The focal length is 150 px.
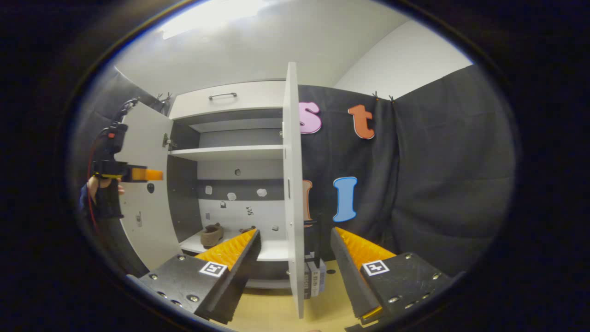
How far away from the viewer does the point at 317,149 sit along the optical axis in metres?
0.768

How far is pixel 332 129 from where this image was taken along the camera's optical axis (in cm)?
77.7

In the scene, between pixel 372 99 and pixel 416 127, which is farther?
pixel 372 99

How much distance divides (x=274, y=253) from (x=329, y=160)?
1.882 feet

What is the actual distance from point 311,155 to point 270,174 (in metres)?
0.242

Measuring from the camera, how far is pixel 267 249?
0.525 m

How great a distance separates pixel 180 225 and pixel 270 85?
2.466 ft

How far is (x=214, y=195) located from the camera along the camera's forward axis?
671mm

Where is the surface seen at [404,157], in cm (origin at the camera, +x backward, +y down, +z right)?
(-71.3, -8.2, 66.3)

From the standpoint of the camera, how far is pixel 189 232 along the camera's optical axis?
0.505 meters

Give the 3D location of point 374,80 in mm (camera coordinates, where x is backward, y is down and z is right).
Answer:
(-1049, -995, 779)

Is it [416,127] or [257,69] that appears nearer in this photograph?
[416,127]

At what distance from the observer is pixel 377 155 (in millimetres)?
764

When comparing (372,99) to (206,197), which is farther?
(372,99)

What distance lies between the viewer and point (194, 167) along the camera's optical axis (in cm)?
63.6

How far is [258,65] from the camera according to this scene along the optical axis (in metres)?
1.297

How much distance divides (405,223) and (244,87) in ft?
3.690
